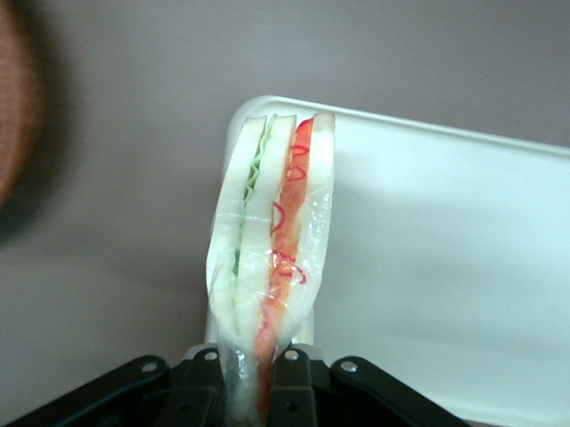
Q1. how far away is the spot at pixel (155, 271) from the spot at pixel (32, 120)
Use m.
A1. 0.157 metres

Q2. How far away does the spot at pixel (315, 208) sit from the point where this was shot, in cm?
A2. 14.1 centimetres

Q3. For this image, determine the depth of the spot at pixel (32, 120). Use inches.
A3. 10.1 inches

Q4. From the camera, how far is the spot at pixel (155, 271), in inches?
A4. 12.9 inches

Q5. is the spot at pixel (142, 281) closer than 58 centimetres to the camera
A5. yes

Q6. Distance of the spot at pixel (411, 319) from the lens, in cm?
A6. 32.2 centimetres

